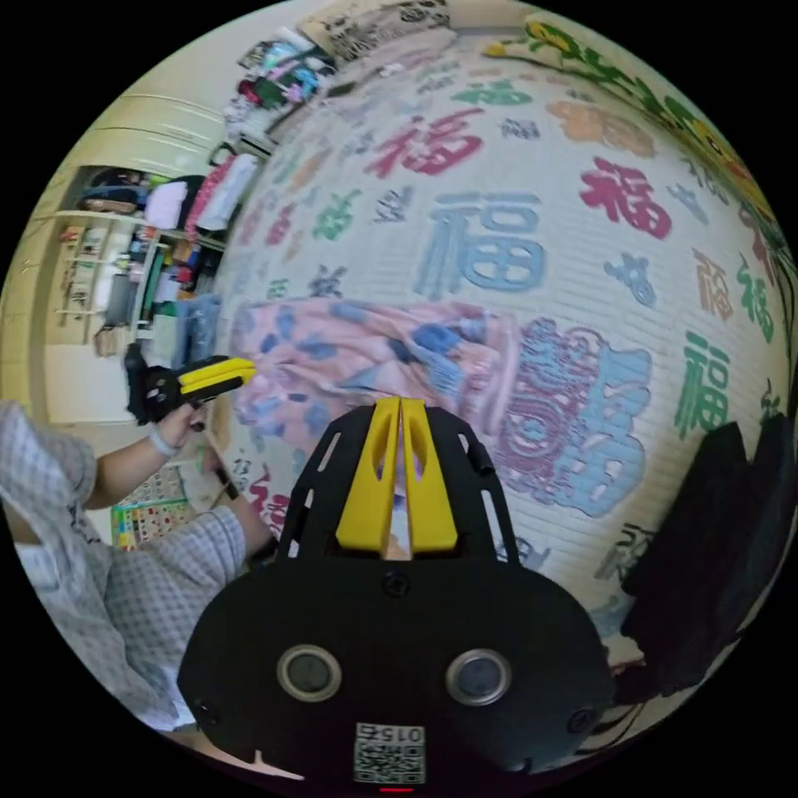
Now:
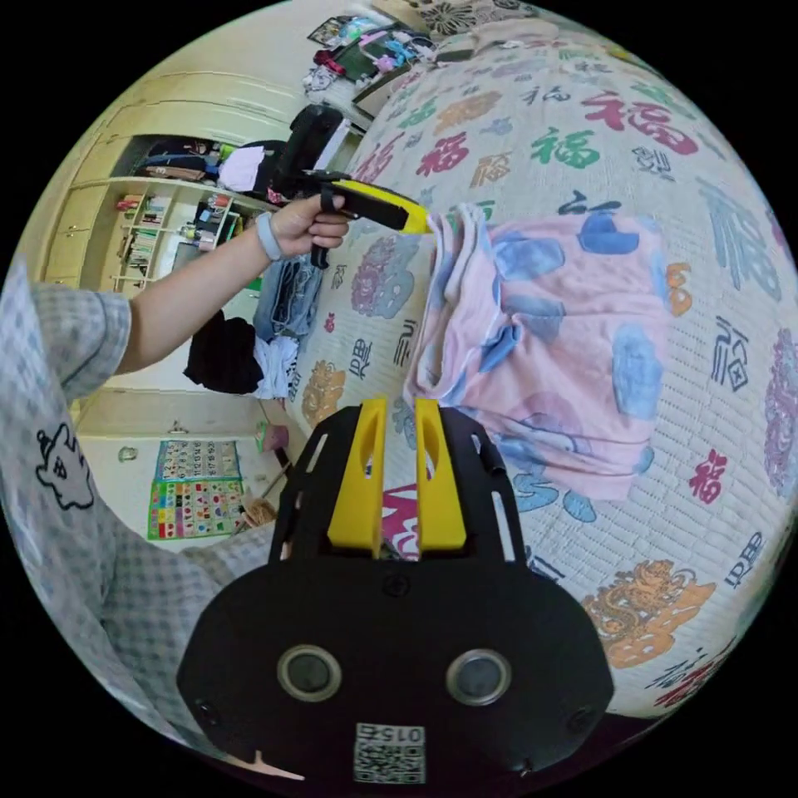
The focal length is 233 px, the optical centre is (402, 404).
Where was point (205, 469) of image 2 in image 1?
[154, 494]
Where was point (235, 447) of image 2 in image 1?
[178, 471]
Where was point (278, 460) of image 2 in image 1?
[219, 479]
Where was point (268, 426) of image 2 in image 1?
[206, 449]
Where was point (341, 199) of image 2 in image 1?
moved
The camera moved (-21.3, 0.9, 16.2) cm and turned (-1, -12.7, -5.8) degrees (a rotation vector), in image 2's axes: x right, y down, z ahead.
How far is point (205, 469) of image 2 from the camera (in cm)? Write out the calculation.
In image 1: (154, 494)
Lens distortion: too large to triangulate
Depth ≈ 126.3 cm
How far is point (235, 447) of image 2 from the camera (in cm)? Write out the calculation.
In image 1: (178, 471)
Lens distortion: too large to triangulate
Depth ≈ 157.7 cm
